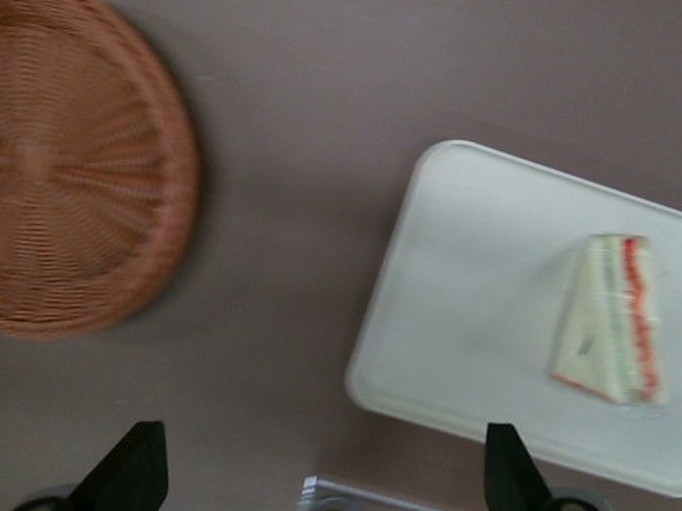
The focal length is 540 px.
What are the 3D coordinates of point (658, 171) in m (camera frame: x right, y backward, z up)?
(0.272, -0.448, 0.072)

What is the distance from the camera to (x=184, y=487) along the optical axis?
0.574m

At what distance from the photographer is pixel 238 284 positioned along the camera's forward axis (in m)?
0.505

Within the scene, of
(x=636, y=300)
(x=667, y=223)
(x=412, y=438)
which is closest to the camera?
(x=636, y=300)

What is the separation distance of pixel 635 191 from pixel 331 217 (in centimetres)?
26.4

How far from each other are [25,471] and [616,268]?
2.016 feet

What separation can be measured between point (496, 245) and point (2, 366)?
48.9 centimetres

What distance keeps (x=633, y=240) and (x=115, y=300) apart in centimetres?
44.7

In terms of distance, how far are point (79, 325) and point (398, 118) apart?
0.318m

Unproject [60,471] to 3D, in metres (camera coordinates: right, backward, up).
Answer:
(-0.291, -0.579, -0.224)

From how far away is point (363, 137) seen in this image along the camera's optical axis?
460 mm

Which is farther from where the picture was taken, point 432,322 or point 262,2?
point 432,322

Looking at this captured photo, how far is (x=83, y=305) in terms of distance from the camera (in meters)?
0.478

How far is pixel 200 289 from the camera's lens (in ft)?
1.668

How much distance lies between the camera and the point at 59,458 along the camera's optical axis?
0.574 m

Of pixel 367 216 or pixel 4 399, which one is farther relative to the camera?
pixel 4 399

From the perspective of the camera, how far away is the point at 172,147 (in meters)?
0.417

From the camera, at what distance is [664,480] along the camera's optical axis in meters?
0.526

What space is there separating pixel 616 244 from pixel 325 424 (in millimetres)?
321

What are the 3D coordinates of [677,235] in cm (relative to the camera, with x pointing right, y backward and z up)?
(29.5, -45.9, 1.7)

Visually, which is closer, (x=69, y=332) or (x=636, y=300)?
(x=636, y=300)

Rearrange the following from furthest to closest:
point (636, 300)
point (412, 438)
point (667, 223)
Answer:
point (412, 438)
point (667, 223)
point (636, 300)

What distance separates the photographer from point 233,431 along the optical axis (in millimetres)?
551
